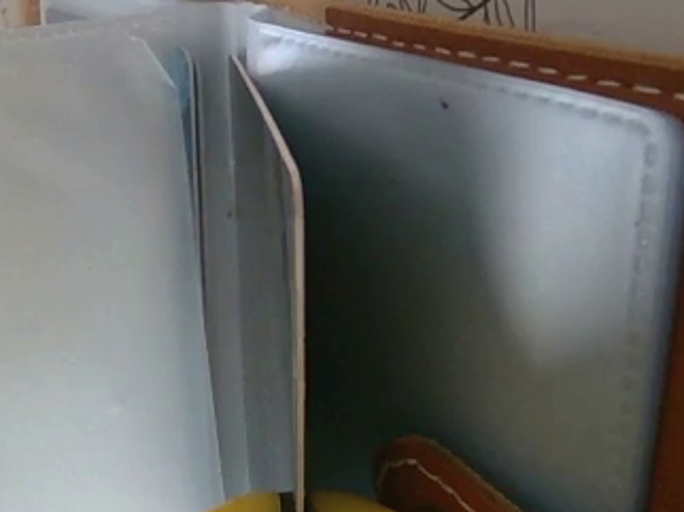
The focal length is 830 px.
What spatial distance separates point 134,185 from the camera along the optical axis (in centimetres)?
10.7

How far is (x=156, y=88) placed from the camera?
4.20 inches

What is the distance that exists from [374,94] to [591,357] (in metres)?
0.037

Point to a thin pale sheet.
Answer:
[292,285]

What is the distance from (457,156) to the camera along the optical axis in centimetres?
8.5

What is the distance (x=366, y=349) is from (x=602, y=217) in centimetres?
4.3

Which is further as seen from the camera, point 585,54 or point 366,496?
point 366,496

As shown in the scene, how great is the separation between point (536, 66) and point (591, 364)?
2.7 cm

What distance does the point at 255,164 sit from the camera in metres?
0.110

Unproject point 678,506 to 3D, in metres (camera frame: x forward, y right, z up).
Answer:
(0.073, 0.029, -0.021)

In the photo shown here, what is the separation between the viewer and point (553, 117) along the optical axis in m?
0.074

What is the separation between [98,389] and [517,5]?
0.247ft

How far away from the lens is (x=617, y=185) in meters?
0.070

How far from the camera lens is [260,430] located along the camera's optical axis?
0.121 metres

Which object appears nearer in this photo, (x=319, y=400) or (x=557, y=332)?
(x=557, y=332)

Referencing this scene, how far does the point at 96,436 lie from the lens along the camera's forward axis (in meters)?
0.118

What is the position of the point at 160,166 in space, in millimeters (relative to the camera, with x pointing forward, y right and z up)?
(109, -24, 12)

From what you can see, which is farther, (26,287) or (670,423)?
(26,287)
